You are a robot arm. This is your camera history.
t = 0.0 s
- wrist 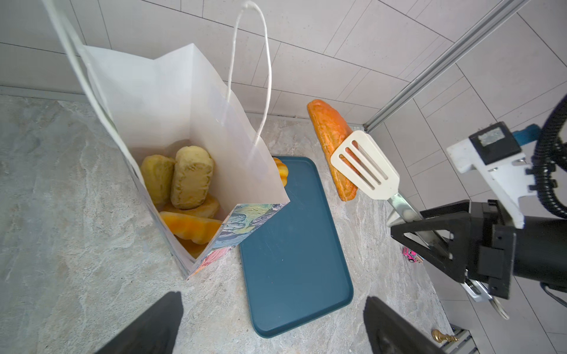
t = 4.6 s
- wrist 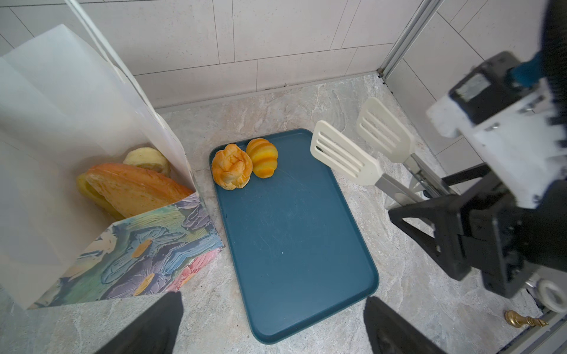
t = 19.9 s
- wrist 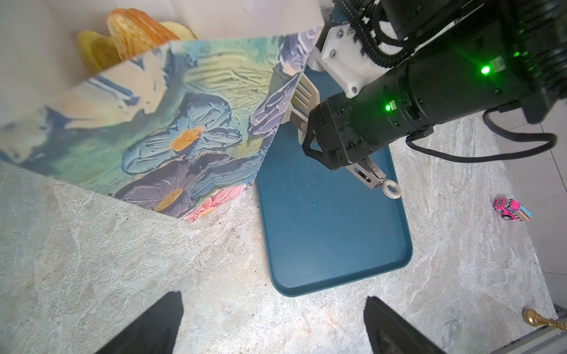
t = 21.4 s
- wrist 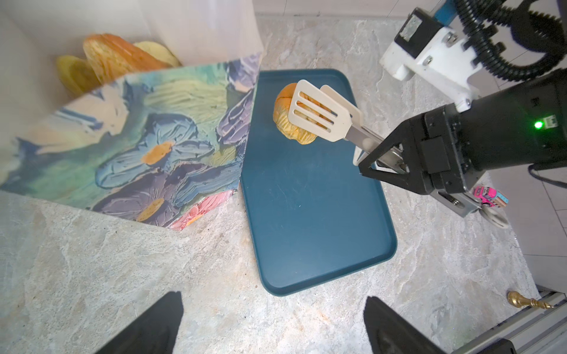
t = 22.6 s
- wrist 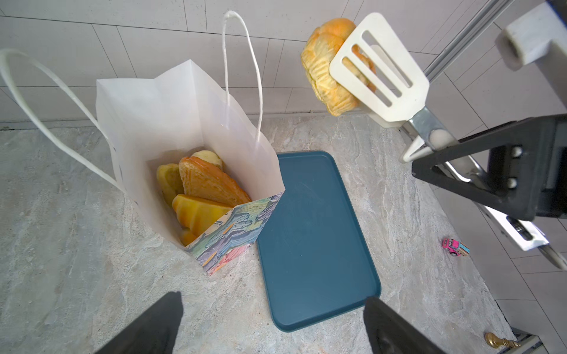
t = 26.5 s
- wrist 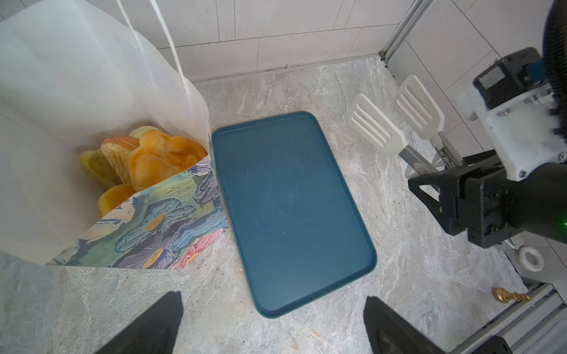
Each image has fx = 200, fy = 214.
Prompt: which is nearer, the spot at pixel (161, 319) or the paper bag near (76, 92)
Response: spot at pixel (161, 319)

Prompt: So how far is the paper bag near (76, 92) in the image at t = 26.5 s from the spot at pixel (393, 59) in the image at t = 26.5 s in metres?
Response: 0.834

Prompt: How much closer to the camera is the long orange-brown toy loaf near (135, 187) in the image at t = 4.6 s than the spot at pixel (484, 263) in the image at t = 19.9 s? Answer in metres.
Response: 0.163

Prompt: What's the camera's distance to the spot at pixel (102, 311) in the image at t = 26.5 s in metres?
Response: 0.324

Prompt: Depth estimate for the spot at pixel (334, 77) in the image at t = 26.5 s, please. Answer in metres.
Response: 0.584

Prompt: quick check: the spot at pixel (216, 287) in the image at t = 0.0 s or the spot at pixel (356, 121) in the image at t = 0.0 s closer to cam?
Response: spot at pixel (216, 287) in the image at t = 0.0 s

